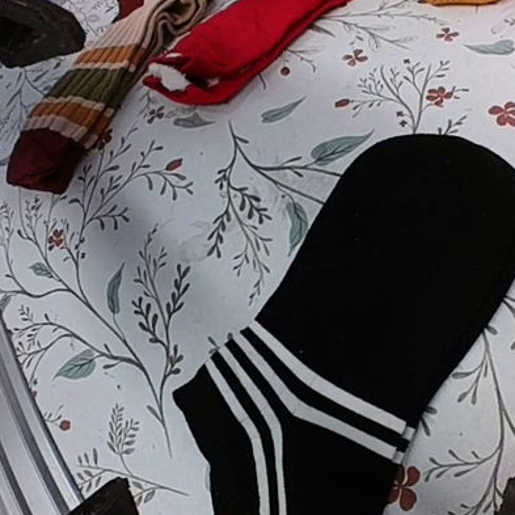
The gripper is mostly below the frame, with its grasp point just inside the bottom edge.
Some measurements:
Would the tool's pointing direction hit within 0.5 inches of the sock located at <302, 410>?
Answer: No.
How far away along the pointing direction is the sock located at <302, 410> from the gripper fingertips?
Answer: 2.5 inches.
